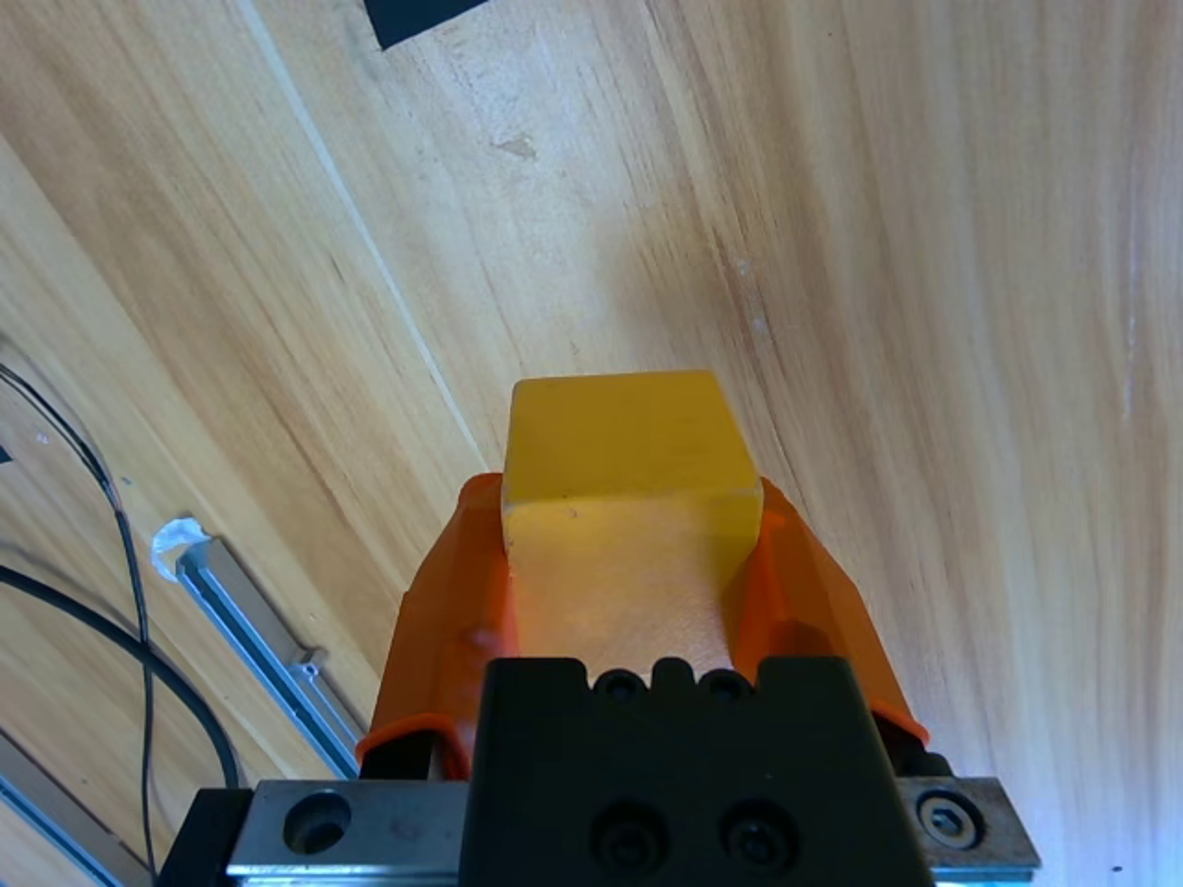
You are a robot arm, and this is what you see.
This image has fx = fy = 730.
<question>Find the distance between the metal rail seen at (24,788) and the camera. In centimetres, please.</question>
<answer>36.9 centimetres</answer>
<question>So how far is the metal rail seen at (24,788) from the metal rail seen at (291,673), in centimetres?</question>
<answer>20.0 centimetres</answer>
